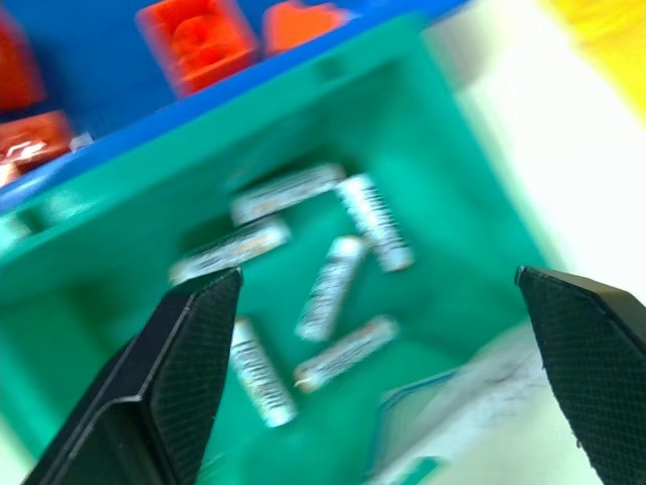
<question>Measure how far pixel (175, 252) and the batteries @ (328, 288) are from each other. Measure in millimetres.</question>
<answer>71</answer>
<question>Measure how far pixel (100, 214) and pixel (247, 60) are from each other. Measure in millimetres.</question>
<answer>97</answer>
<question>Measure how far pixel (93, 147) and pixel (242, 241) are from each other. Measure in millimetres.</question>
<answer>80</answer>
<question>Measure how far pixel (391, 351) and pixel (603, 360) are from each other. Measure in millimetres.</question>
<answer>127</answer>
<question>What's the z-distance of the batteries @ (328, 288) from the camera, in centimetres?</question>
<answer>18.9</answer>
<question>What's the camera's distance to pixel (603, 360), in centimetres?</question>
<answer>7.1</answer>
